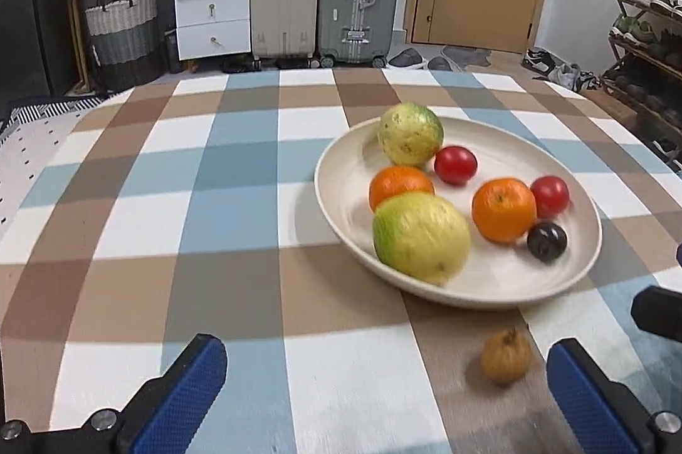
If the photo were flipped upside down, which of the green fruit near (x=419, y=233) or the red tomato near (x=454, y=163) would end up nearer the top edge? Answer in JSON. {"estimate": "the green fruit"}
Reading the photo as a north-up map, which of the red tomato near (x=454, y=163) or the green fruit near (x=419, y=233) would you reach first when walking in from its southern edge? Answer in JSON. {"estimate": "the green fruit"}
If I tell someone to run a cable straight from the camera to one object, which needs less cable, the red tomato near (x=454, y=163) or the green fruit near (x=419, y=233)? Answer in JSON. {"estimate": "the green fruit"}
